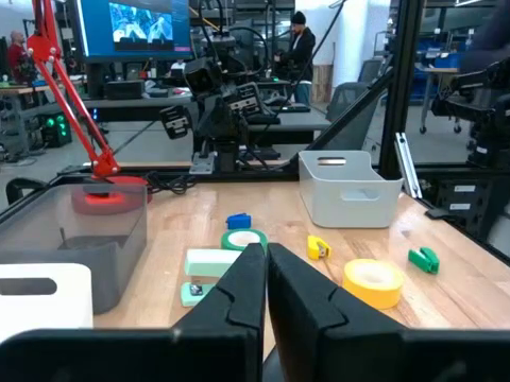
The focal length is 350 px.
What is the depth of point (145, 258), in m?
0.47
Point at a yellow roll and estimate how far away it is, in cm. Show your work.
Location: (373, 280)
Edges: (343, 279), (401, 288)
Size in the image = √((401 - 343)² + (288 - 279)²) = 59 px
Physical size ≈ 5.9 cm
Depth = focal length · physical size / size in the image = 350 · 5.9 / 59 = 35.0 cm
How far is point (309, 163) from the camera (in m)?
0.69
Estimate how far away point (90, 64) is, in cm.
100.8
